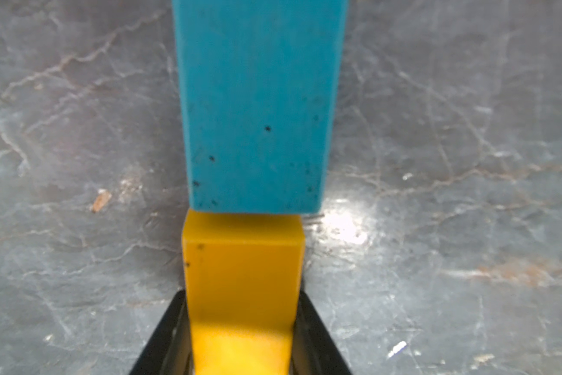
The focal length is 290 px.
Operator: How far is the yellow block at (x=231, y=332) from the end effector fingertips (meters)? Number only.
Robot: 0.012
